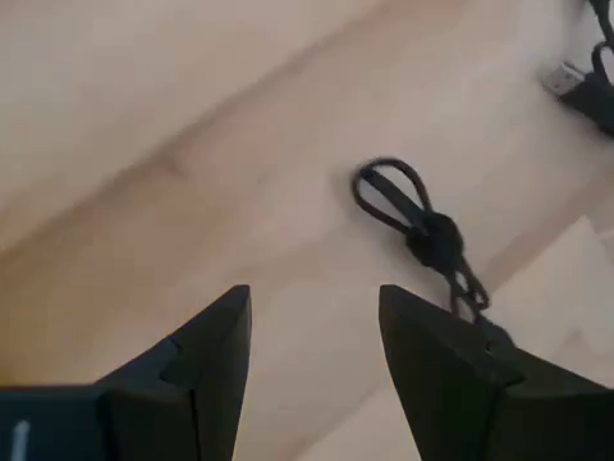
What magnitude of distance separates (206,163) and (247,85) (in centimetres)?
3.6

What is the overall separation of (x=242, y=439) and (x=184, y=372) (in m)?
0.14

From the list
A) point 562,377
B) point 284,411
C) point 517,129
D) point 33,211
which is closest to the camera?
point 562,377

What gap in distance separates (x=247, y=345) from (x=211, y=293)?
0.08 meters

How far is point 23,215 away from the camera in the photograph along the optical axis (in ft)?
0.48

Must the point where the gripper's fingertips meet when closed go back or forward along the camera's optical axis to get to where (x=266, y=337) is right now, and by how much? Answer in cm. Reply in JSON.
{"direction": "forward", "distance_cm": 6.9}

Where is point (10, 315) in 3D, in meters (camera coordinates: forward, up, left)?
(0.148, -0.032, 0.112)

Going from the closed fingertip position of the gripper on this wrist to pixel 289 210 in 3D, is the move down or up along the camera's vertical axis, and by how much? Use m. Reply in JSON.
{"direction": "up", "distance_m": 0.029}

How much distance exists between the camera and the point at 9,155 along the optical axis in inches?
5.68

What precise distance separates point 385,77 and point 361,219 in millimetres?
64

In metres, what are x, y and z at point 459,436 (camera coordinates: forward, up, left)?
(0.070, -0.034, -0.025)

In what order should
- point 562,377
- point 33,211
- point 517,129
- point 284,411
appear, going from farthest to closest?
point 517,129 > point 284,411 > point 33,211 > point 562,377

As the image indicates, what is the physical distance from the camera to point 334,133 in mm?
181

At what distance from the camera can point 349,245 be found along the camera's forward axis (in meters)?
0.19

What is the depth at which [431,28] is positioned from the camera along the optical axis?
0.19 metres

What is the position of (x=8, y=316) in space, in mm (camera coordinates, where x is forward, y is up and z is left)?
(148, -33, 113)

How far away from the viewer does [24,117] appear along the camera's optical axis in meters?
0.14

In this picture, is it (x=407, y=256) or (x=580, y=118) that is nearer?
(x=407, y=256)

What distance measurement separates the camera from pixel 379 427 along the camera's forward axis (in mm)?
199

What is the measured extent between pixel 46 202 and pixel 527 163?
0.717 feet

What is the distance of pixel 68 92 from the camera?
0.15m

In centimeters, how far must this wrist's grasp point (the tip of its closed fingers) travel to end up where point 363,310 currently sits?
8.7

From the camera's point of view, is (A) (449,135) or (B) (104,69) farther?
(A) (449,135)

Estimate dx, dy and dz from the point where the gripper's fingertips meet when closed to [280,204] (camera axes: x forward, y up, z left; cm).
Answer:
(6.7, 3.1, 1.5)

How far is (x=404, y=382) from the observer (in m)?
0.09

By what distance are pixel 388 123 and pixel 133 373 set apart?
15.8 centimetres
